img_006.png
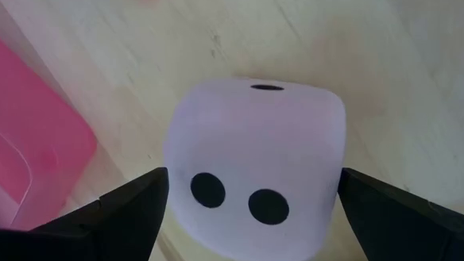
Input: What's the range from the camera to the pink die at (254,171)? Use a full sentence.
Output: The pink die at (254,171) appears at a camera distance of 0.119 meters.
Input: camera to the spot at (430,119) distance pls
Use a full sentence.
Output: From where the picture was taken, the spot at (430,119) is about 0.159 meters away.
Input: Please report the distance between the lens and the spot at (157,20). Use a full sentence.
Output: The spot at (157,20) has a depth from the camera of 0.188 meters.
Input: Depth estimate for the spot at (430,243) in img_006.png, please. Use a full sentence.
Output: As far as I can tell, the spot at (430,243) in img_006.png is 0.064 meters from the camera.
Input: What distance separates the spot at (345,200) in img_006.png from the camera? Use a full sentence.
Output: The spot at (345,200) in img_006.png is at a depth of 0.102 meters.
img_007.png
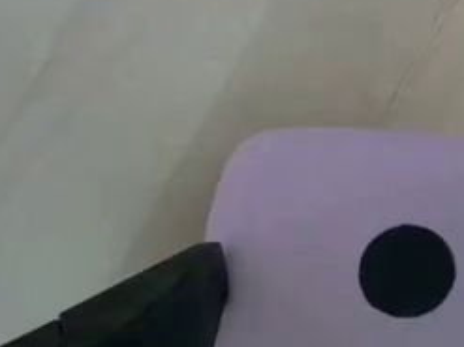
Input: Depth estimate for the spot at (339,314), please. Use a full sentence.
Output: Looking through the camera, the spot at (339,314) is about 0.128 meters away.
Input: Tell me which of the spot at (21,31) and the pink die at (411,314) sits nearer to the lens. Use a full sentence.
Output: When the spot at (21,31) and the pink die at (411,314) are compared by distance to the camera, the closer is the pink die at (411,314).
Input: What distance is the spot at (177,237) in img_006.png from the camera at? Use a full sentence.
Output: Relative to the camera, the spot at (177,237) in img_006.png sits at a depth of 0.242 meters.
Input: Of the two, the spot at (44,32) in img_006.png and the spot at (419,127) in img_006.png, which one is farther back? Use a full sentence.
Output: Between the spot at (44,32) in img_006.png and the spot at (419,127) in img_006.png, the greater distance from the camera belongs to the spot at (44,32) in img_006.png.
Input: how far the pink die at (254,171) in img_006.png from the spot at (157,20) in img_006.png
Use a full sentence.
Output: The Euclidean distance from the pink die at (254,171) in img_006.png to the spot at (157,20) in img_006.png measures 0.138 meters.
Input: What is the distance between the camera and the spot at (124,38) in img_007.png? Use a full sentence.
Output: The spot at (124,38) in img_007.png sits 0.196 meters from the camera.
